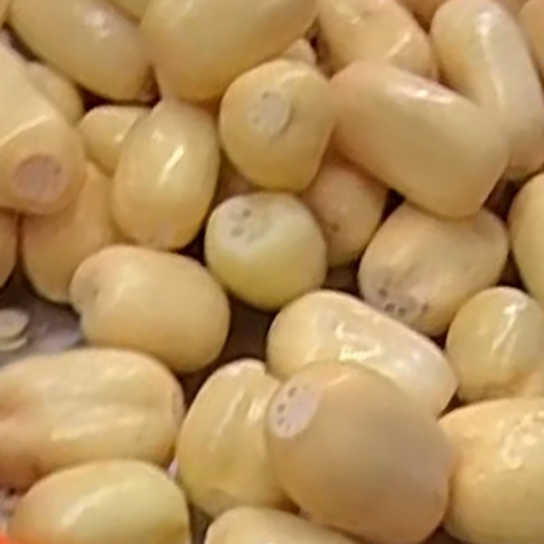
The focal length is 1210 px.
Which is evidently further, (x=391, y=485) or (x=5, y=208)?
(x=5, y=208)

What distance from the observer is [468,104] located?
771 mm

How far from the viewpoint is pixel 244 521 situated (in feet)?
2.024

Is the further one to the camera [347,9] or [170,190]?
[347,9]

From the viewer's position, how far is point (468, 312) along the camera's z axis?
0.768m

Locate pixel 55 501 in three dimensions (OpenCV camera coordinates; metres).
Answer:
(-0.112, 0.118, 0.630)

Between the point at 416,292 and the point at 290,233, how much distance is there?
0.319ft

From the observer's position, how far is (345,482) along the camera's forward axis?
61.8 centimetres

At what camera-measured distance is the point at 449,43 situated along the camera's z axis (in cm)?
82.1

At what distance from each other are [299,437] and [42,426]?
151mm

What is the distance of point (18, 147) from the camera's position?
0.699 meters

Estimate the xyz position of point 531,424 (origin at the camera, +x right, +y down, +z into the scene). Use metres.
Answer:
(0.143, 0.083, 0.686)

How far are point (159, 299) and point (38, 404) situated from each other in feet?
0.318

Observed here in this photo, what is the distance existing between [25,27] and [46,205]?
0.204 meters

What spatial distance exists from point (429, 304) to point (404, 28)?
198mm

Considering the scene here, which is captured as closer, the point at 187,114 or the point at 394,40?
the point at 187,114

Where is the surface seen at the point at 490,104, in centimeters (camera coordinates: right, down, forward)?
(14.0, -10.8, 77.9)

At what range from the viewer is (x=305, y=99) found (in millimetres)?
711

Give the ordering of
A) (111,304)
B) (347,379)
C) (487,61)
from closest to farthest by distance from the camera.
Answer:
(347,379) → (111,304) → (487,61)

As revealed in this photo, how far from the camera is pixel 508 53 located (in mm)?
818

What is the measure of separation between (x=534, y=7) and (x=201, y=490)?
16.05 inches

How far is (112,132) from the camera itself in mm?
815

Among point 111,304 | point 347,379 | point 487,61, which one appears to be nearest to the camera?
point 347,379
